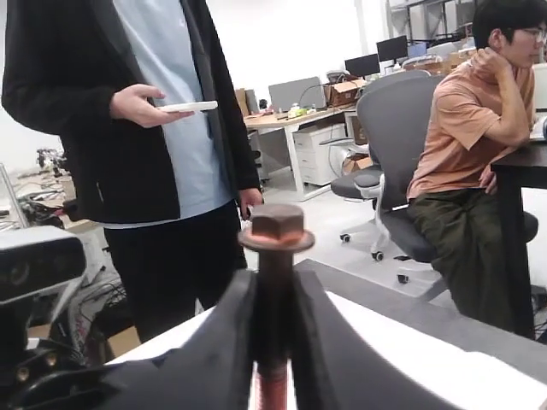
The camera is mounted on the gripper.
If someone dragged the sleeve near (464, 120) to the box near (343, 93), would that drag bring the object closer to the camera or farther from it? Farther.
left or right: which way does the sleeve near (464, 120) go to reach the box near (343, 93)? Left.
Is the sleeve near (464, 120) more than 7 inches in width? Nope.
